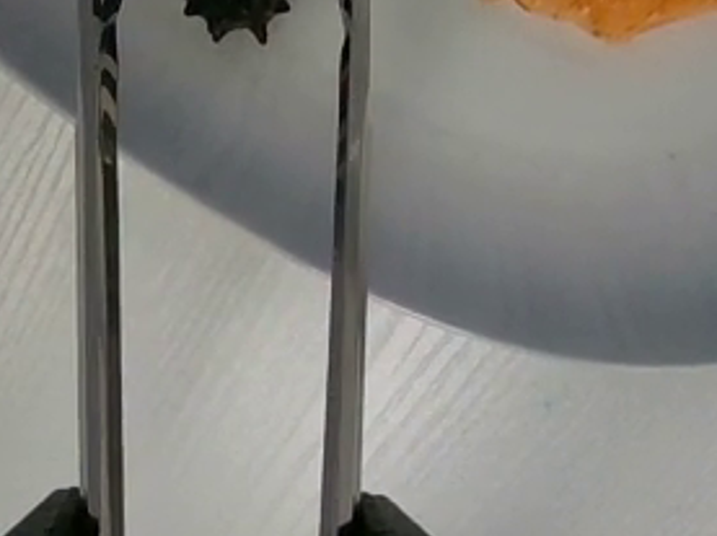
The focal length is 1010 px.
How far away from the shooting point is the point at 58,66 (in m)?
0.219

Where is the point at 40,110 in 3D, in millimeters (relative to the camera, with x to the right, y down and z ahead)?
(-80, -39, 250)

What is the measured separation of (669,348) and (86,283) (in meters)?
0.144

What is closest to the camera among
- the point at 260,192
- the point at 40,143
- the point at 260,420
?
the point at 260,192

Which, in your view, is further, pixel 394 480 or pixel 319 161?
pixel 394 480

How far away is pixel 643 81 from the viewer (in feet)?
0.793

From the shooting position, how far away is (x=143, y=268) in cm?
26.2

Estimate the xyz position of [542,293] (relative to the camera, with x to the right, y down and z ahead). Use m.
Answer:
(0.042, 0.006, 0.239)

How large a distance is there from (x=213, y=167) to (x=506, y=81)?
0.070 meters

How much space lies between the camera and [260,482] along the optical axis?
280 mm

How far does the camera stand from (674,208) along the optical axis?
24.6 cm

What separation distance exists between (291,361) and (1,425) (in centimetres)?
8.6

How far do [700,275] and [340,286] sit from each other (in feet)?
0.272

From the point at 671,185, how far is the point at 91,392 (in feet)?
0.514

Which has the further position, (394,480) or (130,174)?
(394,480)

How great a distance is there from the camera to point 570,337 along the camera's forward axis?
0.235 meters

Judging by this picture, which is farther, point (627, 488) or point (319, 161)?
point (627, 488)

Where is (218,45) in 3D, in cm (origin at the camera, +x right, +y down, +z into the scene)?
(-3.2, -5.0, 23.5)

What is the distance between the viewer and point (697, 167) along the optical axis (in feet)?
0.807

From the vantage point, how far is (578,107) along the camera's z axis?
0.799 feet

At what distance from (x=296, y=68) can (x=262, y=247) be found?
4.7 centimetres

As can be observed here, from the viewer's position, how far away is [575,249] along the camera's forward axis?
0.245 meters

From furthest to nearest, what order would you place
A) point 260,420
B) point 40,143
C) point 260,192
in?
1. point 260,420
2. point 40,143
3. point 260,192
